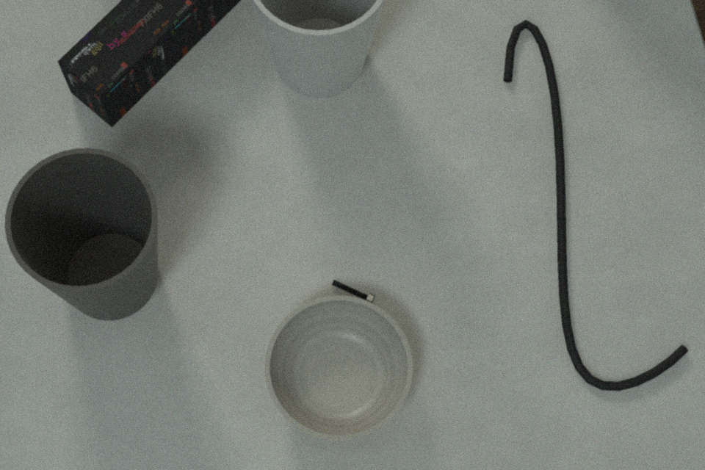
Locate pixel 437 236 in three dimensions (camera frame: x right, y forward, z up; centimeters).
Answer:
(5.2, 82.9, -0.1)

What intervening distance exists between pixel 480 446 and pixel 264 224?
18.7 centimetres

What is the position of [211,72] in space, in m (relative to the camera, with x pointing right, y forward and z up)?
(-0.090, 0.861, 0.104)

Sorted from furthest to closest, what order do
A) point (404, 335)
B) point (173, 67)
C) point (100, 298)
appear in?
1. point (173, 67)
2. point (404, 335)
3. point (100, 298)

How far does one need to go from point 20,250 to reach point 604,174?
0.359 m

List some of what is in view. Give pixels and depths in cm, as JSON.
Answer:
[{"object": "cup", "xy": [87, 231], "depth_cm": 81.0}]

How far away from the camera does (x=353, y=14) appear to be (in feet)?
2.783

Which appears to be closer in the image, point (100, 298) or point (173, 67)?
point (100, 298)

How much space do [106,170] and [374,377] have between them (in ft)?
0.649

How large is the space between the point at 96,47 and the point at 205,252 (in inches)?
5.50

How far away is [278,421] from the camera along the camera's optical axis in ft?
2.594

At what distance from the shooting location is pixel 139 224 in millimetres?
788

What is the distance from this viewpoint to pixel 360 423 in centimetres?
77.8

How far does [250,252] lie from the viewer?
2.701 ft

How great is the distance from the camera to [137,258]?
711 mm

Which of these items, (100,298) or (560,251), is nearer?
(100,298)

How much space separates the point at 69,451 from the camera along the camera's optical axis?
0.783 m

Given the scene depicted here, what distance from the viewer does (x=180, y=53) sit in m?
0.855
